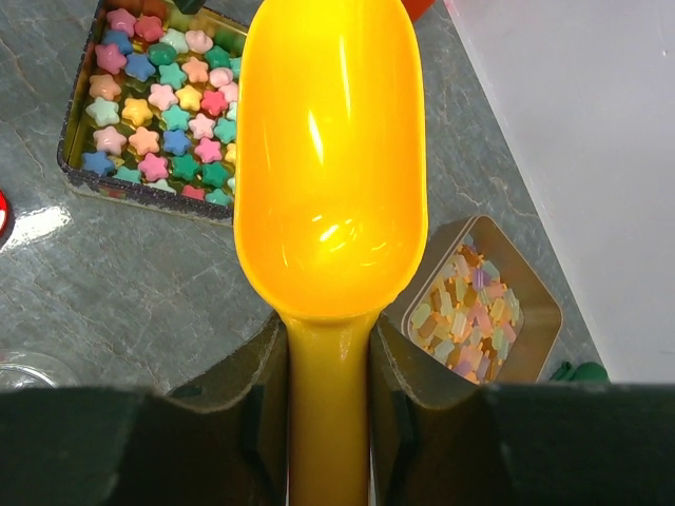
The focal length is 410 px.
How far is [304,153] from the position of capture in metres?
0.128

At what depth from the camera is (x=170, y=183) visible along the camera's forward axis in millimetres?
352

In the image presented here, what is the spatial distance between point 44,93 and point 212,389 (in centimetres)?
36.7

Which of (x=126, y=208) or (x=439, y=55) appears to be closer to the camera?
(x=126, y=208)

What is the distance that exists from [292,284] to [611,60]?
0.537 m

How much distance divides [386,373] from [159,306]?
30.5 centimetres

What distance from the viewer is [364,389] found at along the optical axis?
0.118m

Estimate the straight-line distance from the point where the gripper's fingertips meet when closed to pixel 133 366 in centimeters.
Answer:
25.3

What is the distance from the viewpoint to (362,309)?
116mm

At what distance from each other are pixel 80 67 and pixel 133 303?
182mm

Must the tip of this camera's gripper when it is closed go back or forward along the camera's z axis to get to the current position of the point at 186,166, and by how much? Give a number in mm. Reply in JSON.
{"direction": "forward", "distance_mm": 208}

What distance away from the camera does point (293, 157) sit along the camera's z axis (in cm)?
12.8

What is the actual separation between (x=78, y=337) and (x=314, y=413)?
11.02 inches

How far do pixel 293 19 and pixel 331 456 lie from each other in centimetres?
13.1

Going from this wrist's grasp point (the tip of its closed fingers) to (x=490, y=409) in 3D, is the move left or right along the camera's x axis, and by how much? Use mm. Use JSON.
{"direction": "right", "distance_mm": 16}

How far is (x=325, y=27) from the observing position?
0.129m

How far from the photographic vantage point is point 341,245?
0.408 ft

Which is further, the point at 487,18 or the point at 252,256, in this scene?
the point at 487,18

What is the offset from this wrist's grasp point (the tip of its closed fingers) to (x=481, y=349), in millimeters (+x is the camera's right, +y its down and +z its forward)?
(179, 95, 349)

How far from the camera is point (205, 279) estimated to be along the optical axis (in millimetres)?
368

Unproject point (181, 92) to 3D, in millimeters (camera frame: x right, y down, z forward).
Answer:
(-137, -145, 365)

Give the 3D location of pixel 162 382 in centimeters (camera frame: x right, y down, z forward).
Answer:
(-14.3, 10.6, 33.9)

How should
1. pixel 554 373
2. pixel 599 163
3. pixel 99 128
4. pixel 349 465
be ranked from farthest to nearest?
pixel 554 373 → pixel 599 163 → pixel 99 128 → pixel 349 465

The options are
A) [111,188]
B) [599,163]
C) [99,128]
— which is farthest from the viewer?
[599,163]

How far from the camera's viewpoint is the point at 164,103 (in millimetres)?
356

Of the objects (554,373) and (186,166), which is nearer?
(186,166)

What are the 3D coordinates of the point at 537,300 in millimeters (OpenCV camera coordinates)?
(256, 60, 521)
